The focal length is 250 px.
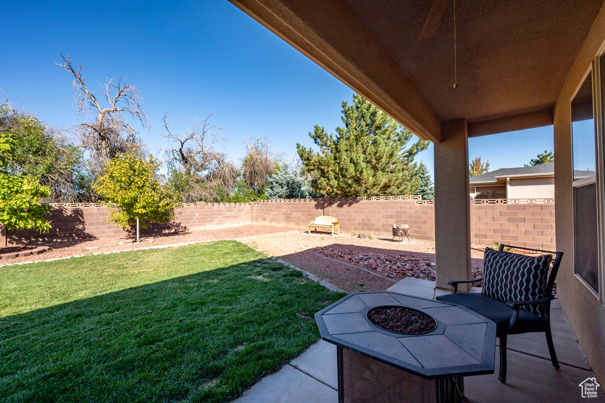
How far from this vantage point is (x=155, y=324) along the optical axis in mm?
2576

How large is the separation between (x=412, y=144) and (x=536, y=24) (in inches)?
440

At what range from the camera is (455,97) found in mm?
2885

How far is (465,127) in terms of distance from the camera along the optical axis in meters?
3.47

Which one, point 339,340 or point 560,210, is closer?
point 339,340

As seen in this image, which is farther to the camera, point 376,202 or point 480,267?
point 376,202

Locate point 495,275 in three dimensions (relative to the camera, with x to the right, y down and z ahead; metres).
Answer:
(1.78, 0.68, 2.30)

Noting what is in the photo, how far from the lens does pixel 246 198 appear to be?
13922 millimetres

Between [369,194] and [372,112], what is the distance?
3.47 metres

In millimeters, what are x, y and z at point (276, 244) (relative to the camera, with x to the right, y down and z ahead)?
(-775, 1309, 7520)

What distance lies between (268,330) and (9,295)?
3.73m

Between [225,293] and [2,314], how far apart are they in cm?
240

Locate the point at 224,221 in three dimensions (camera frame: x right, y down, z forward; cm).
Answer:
(-365, 93, 1171)

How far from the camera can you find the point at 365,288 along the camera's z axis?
3.78 metres

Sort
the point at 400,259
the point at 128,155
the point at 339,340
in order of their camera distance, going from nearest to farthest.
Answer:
the point at 339,340
the point at 400,259
the point at 128,155

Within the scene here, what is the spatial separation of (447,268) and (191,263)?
462 centimetres

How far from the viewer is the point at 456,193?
344 centimetres

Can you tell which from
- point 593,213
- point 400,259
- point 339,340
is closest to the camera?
point 339,340

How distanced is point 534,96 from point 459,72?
132 cm

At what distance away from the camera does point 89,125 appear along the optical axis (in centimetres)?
978

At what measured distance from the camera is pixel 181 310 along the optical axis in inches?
115

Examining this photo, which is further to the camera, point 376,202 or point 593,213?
point 376,202

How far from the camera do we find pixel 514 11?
5.33ft
